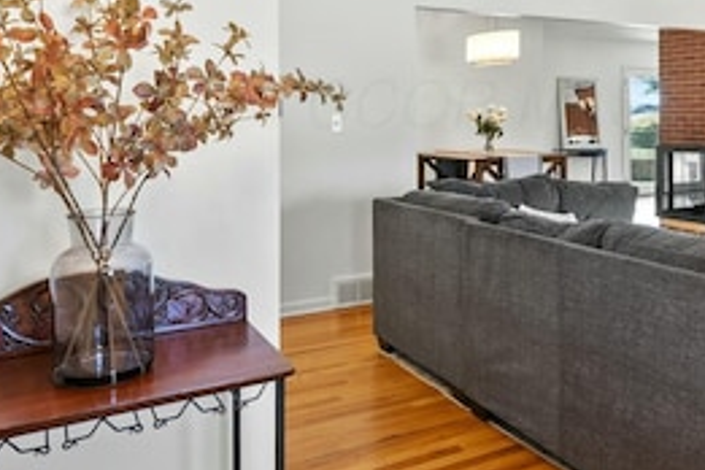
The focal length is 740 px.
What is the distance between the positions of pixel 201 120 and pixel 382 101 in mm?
3552

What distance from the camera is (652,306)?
6.54 ft

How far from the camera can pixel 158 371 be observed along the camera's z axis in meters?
1.21

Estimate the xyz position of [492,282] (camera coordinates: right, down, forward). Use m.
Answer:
(0.53, 0.16, 2.75)

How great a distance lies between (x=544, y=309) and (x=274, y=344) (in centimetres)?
129

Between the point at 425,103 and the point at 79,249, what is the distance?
537cm

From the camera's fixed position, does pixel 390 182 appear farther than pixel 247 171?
Yes

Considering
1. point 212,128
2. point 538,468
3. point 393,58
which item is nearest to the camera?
point 212,128

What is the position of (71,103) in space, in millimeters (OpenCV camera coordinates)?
(-360, -181, 1034)

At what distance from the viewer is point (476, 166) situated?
4.89 meters

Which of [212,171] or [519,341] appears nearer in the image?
[212,171]

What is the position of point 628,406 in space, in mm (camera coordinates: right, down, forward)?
(798, 482, 2131)

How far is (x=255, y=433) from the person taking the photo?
5.07 feet

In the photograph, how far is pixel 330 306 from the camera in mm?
4708

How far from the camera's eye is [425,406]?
3.11 metres

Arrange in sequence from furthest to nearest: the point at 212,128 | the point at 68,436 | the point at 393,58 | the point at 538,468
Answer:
the point at 393,58 → the point at 538,468 → the point at 68,436 → the point at 212,128

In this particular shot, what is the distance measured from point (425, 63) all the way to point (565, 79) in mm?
1910

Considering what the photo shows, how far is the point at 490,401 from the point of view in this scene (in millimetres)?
2847

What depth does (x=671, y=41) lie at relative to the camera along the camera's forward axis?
20.1 feet

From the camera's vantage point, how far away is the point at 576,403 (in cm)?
237

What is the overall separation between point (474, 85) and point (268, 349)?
5.97 m

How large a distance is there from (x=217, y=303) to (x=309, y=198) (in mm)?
3172

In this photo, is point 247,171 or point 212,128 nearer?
point 212,128
